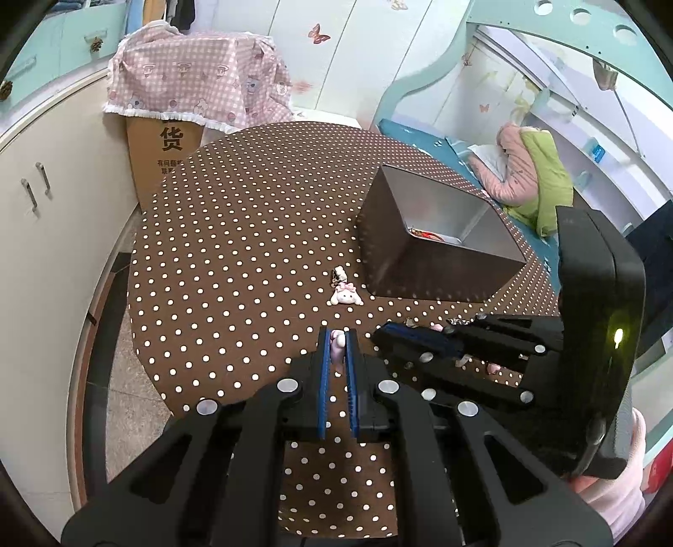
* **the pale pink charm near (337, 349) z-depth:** 12.6 centimetres
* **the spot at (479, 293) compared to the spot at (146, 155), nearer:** The spot at (479, 293)
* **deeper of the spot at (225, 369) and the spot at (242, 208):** The spot at (242, 208)
